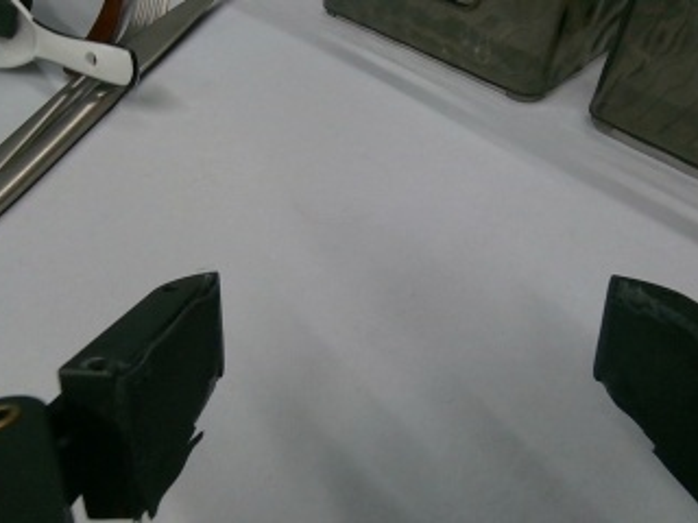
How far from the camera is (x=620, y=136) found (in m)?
0.186

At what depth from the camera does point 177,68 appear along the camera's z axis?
253 mm

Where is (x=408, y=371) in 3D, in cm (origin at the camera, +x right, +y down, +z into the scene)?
(1.7, 3.1, 13.3)

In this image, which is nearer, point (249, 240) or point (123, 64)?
point (249, 240)

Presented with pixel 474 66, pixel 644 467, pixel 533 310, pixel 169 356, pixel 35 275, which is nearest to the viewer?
pixel 169 356

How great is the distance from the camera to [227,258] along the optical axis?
16.6 cm

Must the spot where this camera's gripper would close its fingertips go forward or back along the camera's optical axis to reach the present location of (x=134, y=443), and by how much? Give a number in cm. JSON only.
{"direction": "back", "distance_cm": 4.9}

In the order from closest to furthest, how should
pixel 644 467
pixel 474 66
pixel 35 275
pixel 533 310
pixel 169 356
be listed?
pixel 169 356 < pixel 644 467 < pixel 533 310 < pixel 35 275 < pixel 474 66

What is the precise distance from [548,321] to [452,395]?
38 mm

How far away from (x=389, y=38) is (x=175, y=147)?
0.413 feet

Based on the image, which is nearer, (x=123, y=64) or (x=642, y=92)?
(x=642, y=92)

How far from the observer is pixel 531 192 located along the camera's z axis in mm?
173

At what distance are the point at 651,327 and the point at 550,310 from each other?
0.064 metres

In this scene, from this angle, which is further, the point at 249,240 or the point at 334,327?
the point at 249,240

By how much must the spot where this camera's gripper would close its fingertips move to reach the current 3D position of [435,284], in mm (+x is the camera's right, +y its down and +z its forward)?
(16, 1, 39)

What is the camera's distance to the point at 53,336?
152 mm

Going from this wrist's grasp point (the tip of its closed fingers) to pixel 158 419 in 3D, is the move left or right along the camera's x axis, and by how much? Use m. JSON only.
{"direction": "left", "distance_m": 0.040}

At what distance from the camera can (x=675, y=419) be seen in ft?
0.239

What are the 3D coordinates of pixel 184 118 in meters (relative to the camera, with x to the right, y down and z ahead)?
(-0.077, -0.067, 0.223)

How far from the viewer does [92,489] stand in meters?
0.065

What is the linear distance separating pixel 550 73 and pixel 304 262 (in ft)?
0.442

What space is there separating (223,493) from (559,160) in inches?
6.42

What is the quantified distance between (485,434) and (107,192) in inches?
6.62

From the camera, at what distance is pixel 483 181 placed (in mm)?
178

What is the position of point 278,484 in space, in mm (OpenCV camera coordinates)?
(-17, 55, 117)

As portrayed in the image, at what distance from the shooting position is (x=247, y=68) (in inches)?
9.71

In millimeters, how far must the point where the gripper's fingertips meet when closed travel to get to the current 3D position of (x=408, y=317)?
35
